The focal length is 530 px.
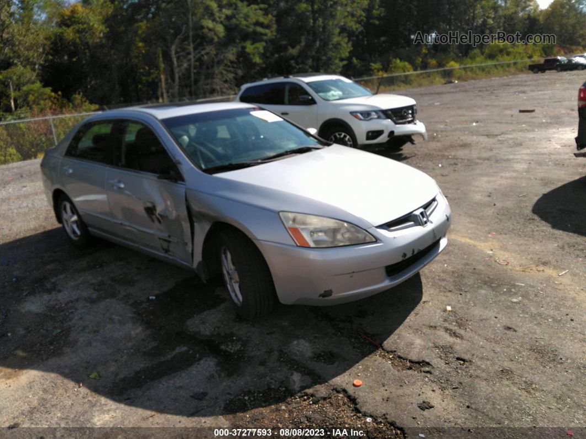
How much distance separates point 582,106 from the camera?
7031 millimetres

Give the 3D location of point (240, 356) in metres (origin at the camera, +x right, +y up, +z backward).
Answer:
(-0.38, -0.98, -3.80)

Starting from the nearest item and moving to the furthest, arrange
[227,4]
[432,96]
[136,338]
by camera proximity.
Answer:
[136,338], [432,96], [227,4]

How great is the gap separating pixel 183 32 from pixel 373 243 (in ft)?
123

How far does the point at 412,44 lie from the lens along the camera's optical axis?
2410 inches

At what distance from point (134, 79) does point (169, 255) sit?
1593 inches

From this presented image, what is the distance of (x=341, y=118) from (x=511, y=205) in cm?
425

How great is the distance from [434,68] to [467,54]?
848 centimetres

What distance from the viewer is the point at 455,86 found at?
31141 millimetres

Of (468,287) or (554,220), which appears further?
(554,220)

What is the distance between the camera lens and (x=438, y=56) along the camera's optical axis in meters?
53.7

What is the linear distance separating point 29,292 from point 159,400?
2.74 metres

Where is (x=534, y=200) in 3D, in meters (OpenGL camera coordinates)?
(3.13, 0.24, -6.84)

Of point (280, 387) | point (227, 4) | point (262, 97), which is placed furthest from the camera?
point (227, 4)

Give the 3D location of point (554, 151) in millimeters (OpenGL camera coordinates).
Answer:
(4764, 1240, -9641)

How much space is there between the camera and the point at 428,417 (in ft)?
9.83

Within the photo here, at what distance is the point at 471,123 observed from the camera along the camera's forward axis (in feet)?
46.7

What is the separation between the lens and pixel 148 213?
4.89m

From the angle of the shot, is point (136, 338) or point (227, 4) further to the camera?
point (227, 4)

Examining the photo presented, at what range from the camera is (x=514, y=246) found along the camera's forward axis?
5.41 meters

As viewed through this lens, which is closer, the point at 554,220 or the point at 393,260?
the point at 393,260

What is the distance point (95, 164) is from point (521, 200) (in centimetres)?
528

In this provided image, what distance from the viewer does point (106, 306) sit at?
4.86 metres
